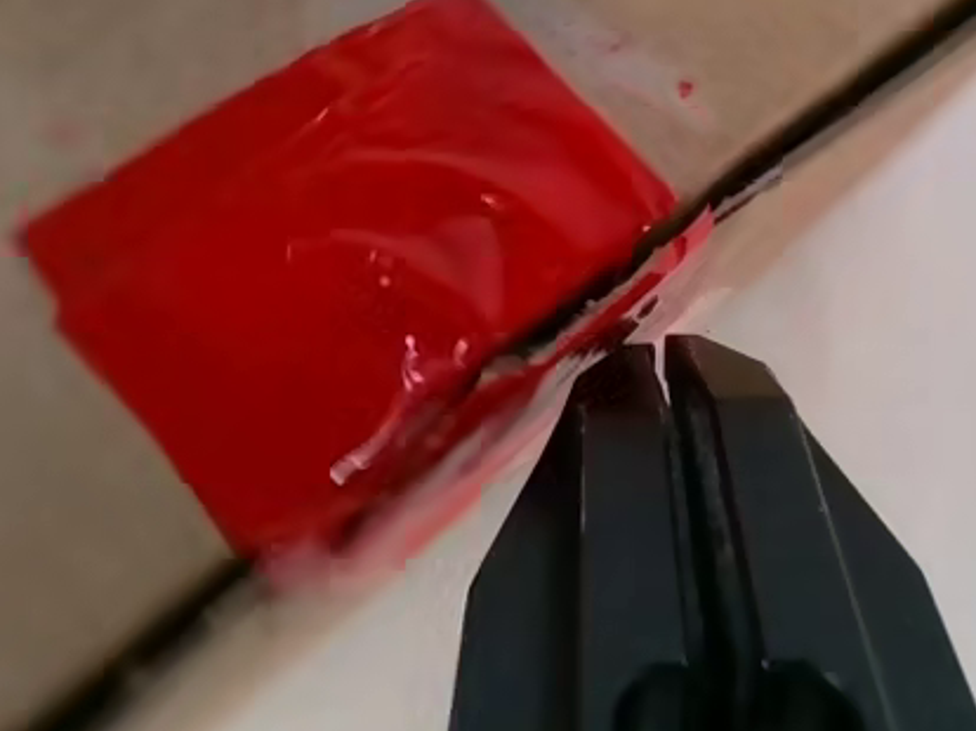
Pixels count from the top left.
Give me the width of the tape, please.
About 0.042 m

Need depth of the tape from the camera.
About 0.067 m

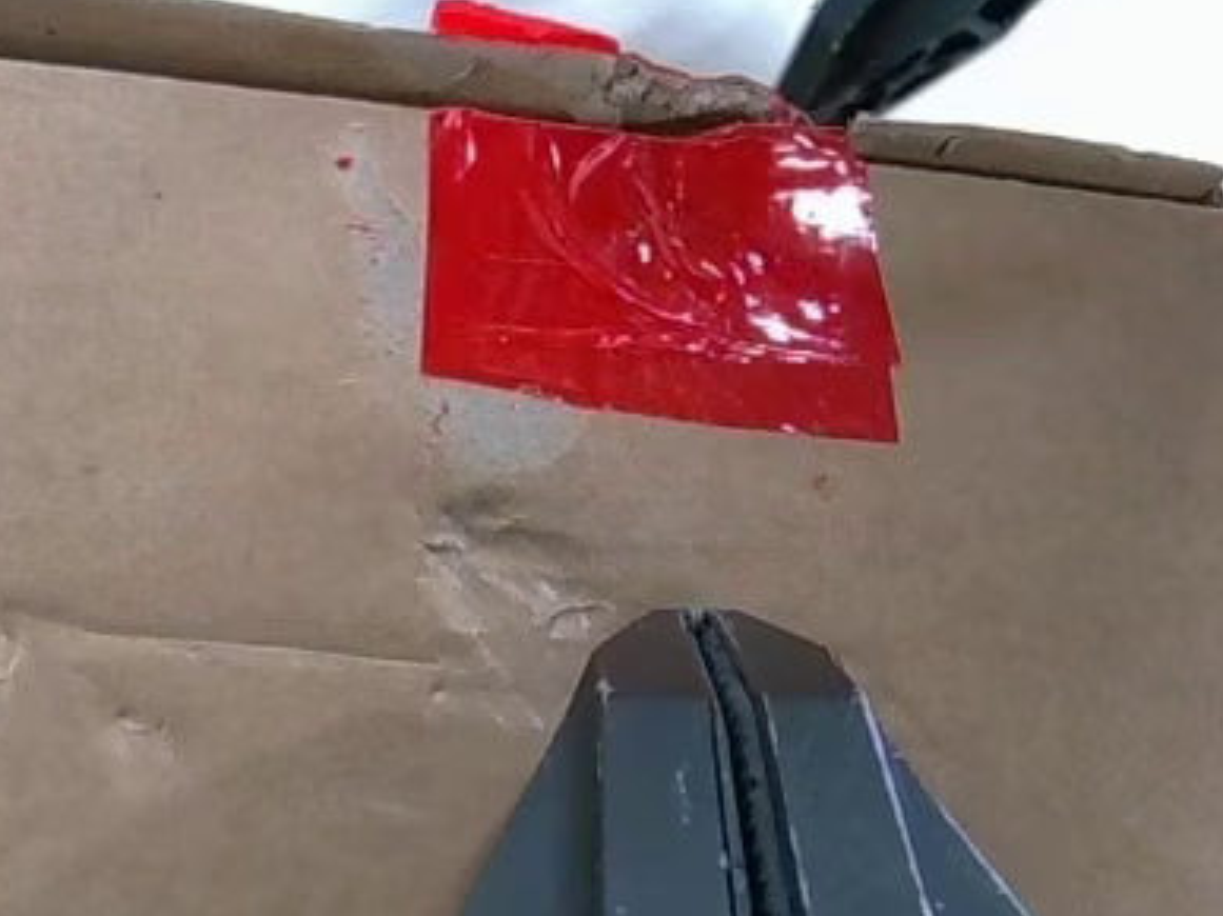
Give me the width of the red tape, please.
About 0.046 m

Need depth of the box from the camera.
About 0.105 m

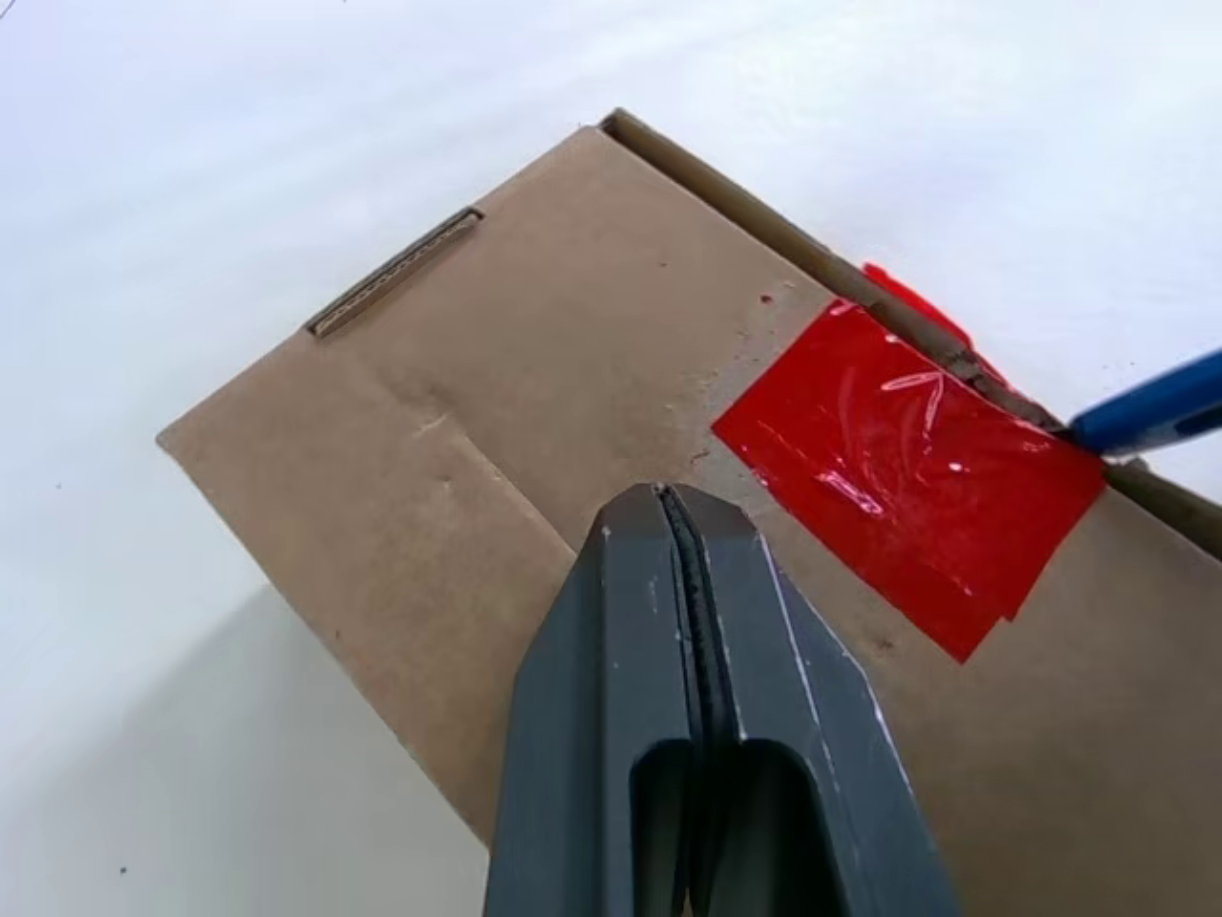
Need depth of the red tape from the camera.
About 0.109 m

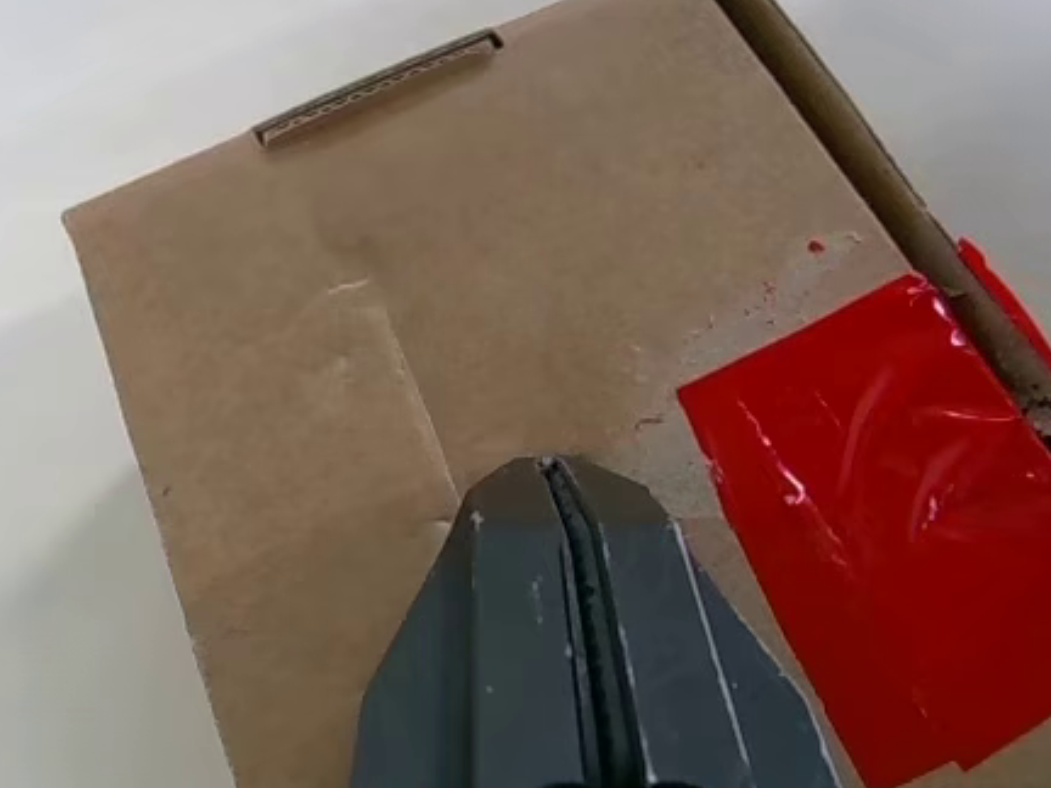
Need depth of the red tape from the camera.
About 0.093 m

